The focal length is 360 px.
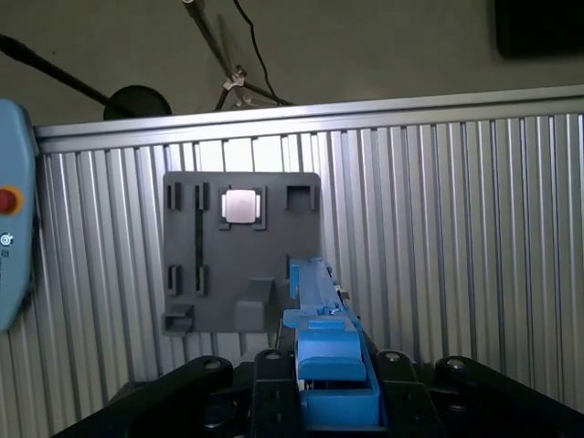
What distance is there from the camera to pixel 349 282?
48.6 cm

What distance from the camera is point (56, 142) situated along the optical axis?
1.580ft

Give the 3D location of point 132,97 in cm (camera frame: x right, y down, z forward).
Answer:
(-56.0, -43.0, 127.0)

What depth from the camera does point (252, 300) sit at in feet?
1.157

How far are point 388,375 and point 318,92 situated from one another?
128.9 centimetres

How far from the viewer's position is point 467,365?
0.367 ft

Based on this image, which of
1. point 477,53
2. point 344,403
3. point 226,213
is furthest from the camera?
point 477,53

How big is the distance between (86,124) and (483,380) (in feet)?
1.718

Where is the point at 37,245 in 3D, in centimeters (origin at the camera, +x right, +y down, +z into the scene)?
(-34.7, 3.7, 48.5)

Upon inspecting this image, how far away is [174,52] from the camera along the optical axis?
129.8cm

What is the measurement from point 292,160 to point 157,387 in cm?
40.9

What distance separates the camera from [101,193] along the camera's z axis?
19.04 inches

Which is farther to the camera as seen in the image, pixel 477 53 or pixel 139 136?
pixel 477 53

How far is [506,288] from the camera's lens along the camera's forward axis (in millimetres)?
488

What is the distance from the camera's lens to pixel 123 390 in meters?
0.469

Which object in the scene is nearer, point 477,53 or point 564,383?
point 564,383

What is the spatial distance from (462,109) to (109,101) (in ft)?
3.396

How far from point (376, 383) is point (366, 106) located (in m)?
0.433

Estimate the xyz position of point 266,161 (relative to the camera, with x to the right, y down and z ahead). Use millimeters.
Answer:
(-34, -76, 483)

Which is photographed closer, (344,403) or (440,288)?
(344,403)

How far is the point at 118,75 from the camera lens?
130.3 cm

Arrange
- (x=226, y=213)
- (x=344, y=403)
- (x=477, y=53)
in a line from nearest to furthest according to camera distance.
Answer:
(x=344, y=403) < (x=226, y=213) < (x=477, y=53)

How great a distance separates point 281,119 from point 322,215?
0.454 feet
